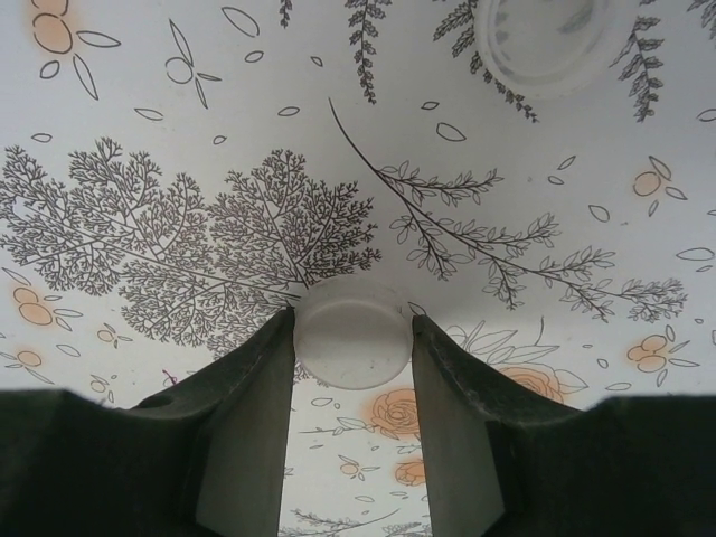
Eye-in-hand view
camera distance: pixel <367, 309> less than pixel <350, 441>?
Yep.

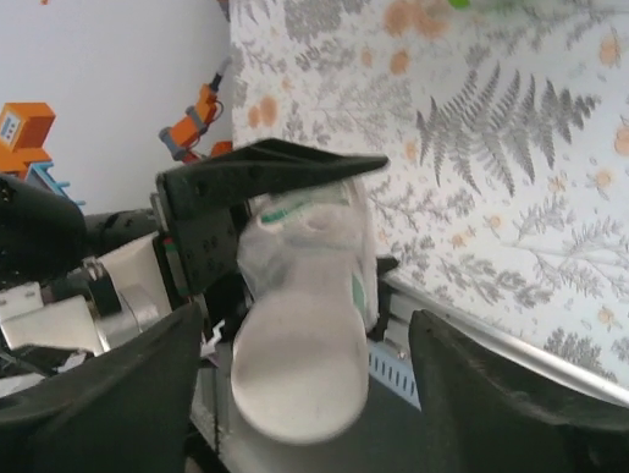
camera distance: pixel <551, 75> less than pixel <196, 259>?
Nope.

